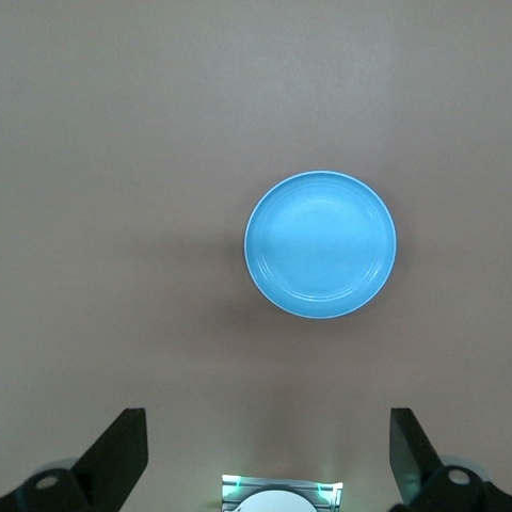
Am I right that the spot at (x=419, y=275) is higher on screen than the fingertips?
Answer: Yes.
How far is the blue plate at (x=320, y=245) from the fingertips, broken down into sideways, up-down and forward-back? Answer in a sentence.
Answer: For the tool tip to get to the blue plate at (x=320, y=245), move it 4.3 centimeters right, 4.7 centimeters up and 39.6 centimeters forward.
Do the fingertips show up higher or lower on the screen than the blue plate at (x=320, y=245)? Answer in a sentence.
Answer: The fingertips are lower in the image.
